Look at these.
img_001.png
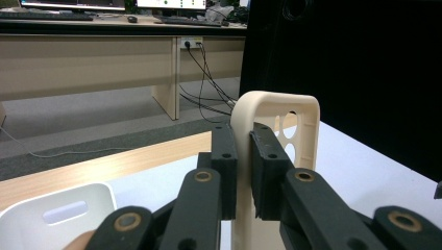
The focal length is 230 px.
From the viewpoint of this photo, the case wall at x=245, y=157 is 0.1 metres away.
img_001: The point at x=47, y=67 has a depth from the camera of 1.3 metres.
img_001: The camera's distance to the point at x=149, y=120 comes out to 1.9 metres.
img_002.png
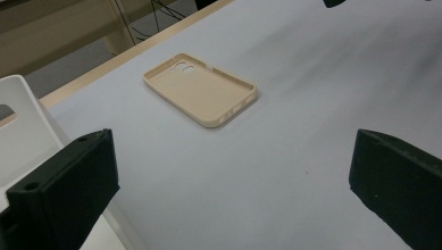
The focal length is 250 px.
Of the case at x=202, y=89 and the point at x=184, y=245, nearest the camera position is the point at x=184, y=245.
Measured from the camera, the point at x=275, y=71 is 0.3 metres away.
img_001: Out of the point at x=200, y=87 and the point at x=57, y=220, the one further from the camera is the point at x=200, y=87.
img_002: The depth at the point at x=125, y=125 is 0.3 metres.
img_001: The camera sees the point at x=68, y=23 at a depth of 1.0 metres.
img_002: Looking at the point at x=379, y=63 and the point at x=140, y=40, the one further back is the point at x=140, y=40.
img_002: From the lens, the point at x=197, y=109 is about 0.3 metres away.
